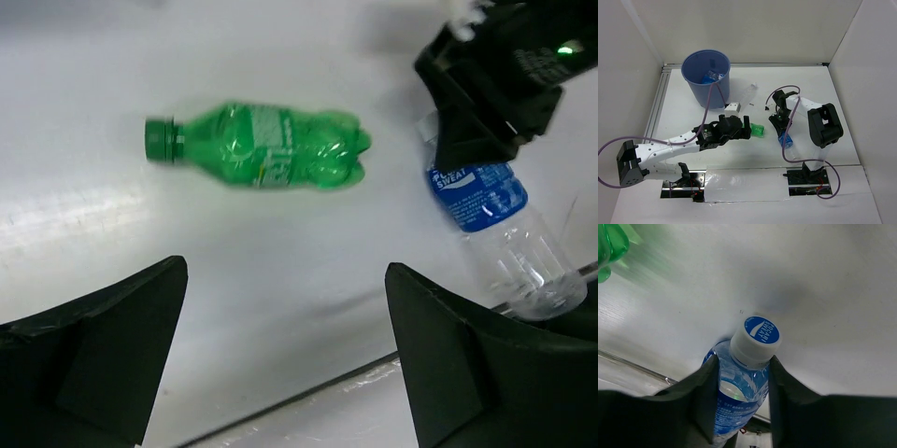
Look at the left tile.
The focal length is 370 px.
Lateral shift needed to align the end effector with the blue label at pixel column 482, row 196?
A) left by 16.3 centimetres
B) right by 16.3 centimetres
B) right by 16.3 centimetres
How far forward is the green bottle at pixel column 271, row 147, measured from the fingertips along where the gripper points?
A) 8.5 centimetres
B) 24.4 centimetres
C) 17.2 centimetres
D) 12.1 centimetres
D) 12.1 centimetres
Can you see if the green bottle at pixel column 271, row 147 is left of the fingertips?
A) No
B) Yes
B) Yes
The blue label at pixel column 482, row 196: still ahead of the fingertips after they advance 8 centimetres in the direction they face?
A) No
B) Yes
B) Yes
